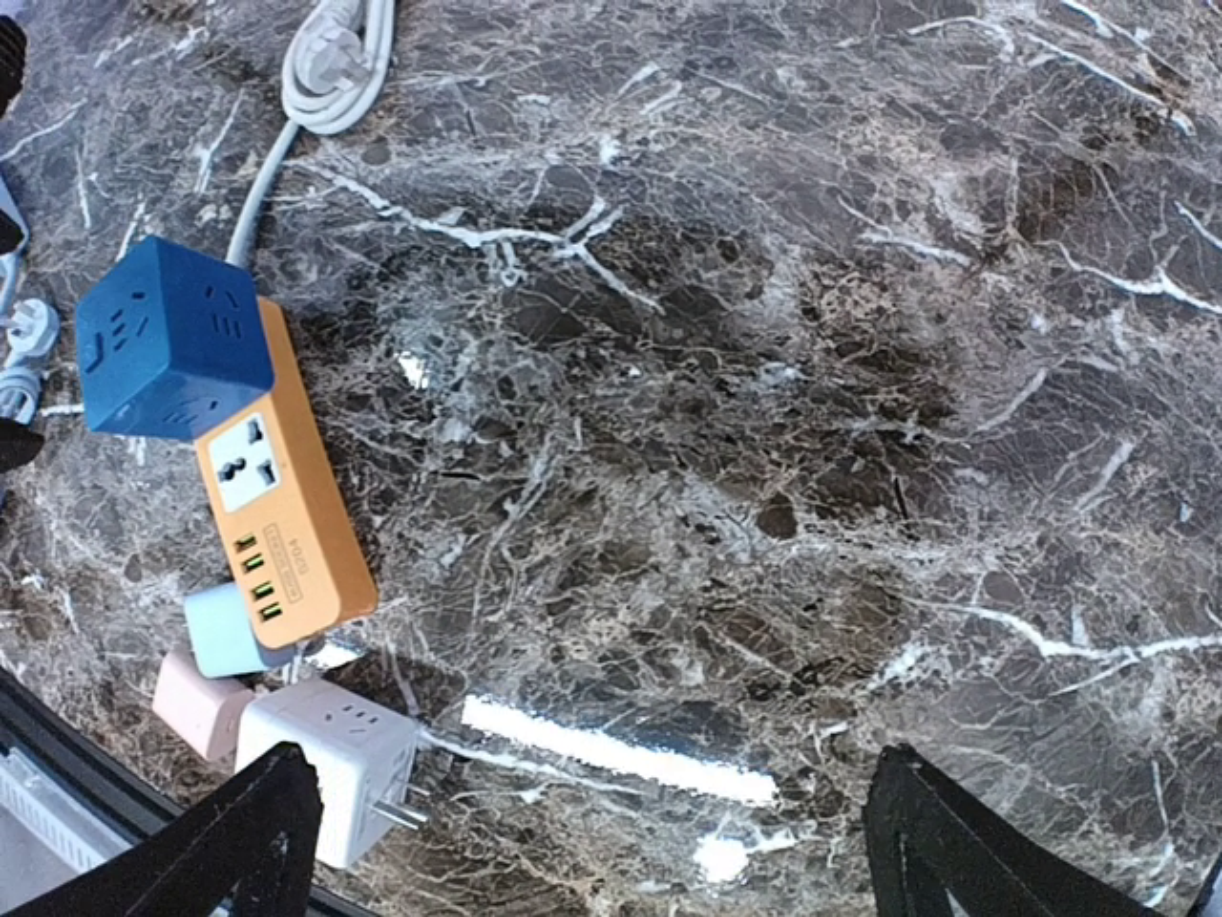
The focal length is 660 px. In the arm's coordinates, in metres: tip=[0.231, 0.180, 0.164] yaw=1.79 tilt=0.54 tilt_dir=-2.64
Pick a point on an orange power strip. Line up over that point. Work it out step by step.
Orange power strip: pixel (298, 564)
Spot straight below the gripper: (662, 623)
Offset right in the picture ≈ -0.142 m
Offset up in the picture ≈ 0.021 m
Picture right, in the arm's axes = (cos(yaw), sin(yaw)) = (cos(1.79), sin(1.79)) = (-0.217, 0.976)
Picture up, in the arm's axes = (-sin(yaw), cos(yaw)) = (-0.976, -0.217)
Move = offset right × picture right + offset up × picture up = -0.142 × (-0.217, 0.976) + 0.021 × (-0.976, -0.217) = (0.010, -0.143) m
Goal = tip + move = (0.231, 0.180) + (0.010, -0.143) = (0.241, 0.037) m
Length of the move = √(0.010² + (-0.143)²) = 0.143 m
Lined up already (within 0.02 m)? 0.143 ≥ 0.02, so no
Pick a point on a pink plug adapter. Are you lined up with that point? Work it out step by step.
Pink plug adapter: pixel (201, 707)
Spot straight below the gripper: (662, 623)
Offset right in the picture ≈ -0.209 m
Offset up in the picture ≈ -0.052 m
Picture right, in the arm's axes = (cos(yaw), sin(yaw)) = (cos(1.79), sin(1.79)) = (-0.217, 0.976)
Picture up, in the arm's axes = (-sin(yaw), cos(yaw)) = (-0.976, -0.217)
Move = offset right × picture right + offset up × picture up = -0.209 × (-0.217, 0.976) + (-0.052) × (-0.976, -0.217) = (0.096, -0.193) m
Goal = tip + move = (0.231, 0.180) + (0.096, -0.193) = (0.327, -0.013) m
Length of the move = √(0.096² + (-0.193)²) = 0.216 m
Lined up (within 0.02 m)? 0.216 ≥ 0.02, so no
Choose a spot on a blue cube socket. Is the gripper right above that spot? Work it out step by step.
Blue cube socket: pixel (172, 344)
Spot straight below the gripper: (662, 623)
Offset right in the picture ≈ -0.158 m
Offset up in the picture ≈ 0.099 m
Picture right, in the arm's axes = (cos(yaw), sin(yaw)) = (cos(1.79), sin(1.79)) = (-0.217, 0.976)
Picture up, in the arm's axes = (-sin(yaw), cos(yaw)) = (-0.976, -0.217)
Move = offset right × picture right + offset up × picture up = -0.158 × (-0.217, 0.976) + 0.099 × (-0.976, -0.217) = (-0.062, -0.176) m
Goal = tip + move = (0.231, 0.180) + (-0.062, -0.176) = (0.169, 0.004) m
Length of the move = √((-0.062)² + (-0.176)²) = 0.187 m
Lined up (within 0.02 m)? 0.187 ≥ 0.02, so no
